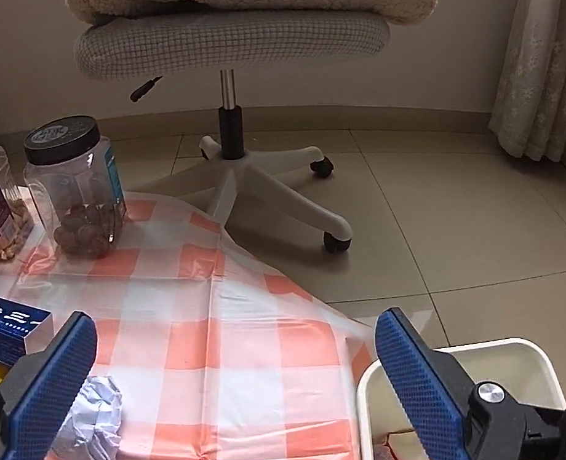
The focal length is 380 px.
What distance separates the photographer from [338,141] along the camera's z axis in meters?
1.261

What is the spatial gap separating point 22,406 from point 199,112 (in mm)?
1289

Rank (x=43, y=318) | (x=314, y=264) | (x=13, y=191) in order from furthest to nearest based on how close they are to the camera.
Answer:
(x=314, y=264)
(x=13, y=191)
(x=43, y=318)

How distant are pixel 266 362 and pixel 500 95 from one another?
129.4 centimetres

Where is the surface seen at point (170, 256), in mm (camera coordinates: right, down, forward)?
(-134, 33, 438)

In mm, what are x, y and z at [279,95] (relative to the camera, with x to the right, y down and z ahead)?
(-5, -461, 1249)

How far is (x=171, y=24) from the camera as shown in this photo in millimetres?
412

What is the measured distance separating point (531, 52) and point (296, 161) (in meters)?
0.862

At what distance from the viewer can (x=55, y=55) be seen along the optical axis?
1021 mm

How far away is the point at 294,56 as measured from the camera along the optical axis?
46.6 cm

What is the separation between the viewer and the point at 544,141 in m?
1.086

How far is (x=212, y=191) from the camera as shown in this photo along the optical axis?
0.821 m

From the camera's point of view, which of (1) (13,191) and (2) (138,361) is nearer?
(2) (138,361)

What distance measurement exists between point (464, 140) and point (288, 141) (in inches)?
26.67

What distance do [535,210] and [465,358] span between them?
2.927 ft

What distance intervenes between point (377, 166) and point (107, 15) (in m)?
0.892

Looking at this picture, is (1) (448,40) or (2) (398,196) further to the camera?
(1) (448,40)

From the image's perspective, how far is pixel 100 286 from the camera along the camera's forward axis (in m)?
0.398

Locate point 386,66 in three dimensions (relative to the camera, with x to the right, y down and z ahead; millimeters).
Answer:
(373, -561, 1207)

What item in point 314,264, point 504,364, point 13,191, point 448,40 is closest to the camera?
point 504,364

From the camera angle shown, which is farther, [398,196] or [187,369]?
[398,196]

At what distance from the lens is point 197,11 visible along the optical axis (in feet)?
1.437

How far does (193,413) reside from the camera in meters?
0.294
